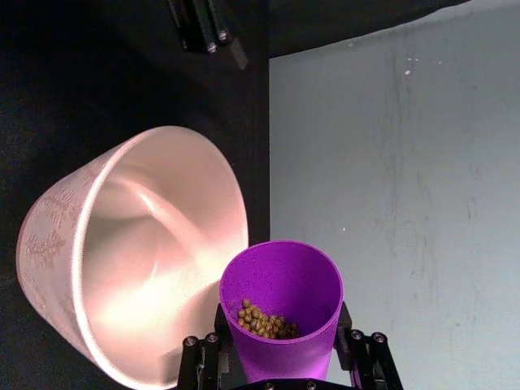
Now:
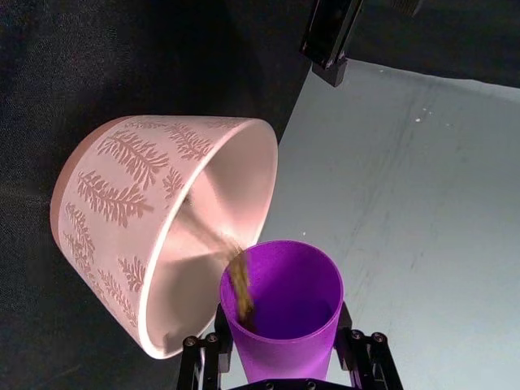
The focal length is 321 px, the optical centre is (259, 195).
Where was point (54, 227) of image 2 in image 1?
[27, 298]
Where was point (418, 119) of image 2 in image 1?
[407, 72]
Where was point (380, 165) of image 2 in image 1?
[389, 131]
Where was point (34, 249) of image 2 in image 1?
[19, 326]
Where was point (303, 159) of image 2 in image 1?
[313, 159]
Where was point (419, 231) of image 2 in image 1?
[460, 178]
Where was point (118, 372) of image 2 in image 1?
out of view
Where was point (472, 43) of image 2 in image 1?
out of view
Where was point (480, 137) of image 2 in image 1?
[480, 58]
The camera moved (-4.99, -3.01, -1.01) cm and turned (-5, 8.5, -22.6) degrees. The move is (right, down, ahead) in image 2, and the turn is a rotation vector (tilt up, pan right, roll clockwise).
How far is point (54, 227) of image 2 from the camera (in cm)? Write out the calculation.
In image 1: (27, 298)
Lens distortion: small
With the camera's turn undone = (27, 298) rotated by (5, -8.5, 22.6) degrees = (-71, 162)
Parallax in x = -71 − 54 = -125 px
Pixels from centre = -71 − 259 = -330 px
Depth = (focal length × move right − pixels from centre × move ahead) / parallax = (321 × (-4.99) − (-330) × (-1.01)) / (-125) = (-1601.79 − 333.3) / (-125) = -1935.09 / (-125) = 15.5 cm
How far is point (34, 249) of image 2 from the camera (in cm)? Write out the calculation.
In image 1: (19, 326)
Lens distortion: small
With the camera's turn undone = (19, 326) rotated by (5, -8.5, 22.6) degrees = (-91, 188)
Parallax in x = -91 − 34 = -125 px
Pixels from centre = -91 − 259 = -350 px
Depth = (focal length × move right − pixels from centre × move ahead) / parallax = (321 × (-4.99) − (-350) × (-1.01)) / (-125) = (-1601.79 − 353.5) / (-125) = -1955.29 / (-125) = 15.6 cm
